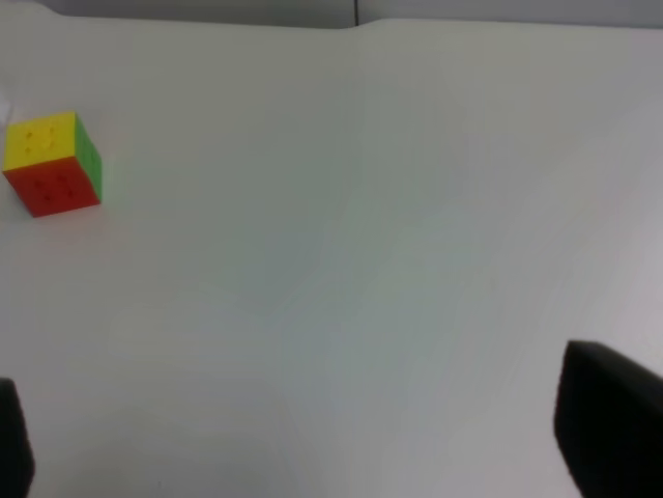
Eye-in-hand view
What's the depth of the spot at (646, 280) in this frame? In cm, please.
Around 45.3 cm.
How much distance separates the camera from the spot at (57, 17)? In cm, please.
67.7 cm, roughly.
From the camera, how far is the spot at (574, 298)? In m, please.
0.448 m, roughly.
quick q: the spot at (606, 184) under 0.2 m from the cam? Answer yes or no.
no
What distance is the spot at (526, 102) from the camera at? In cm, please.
Close to 56.6 cm.
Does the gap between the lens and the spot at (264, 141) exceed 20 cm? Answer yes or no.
yes
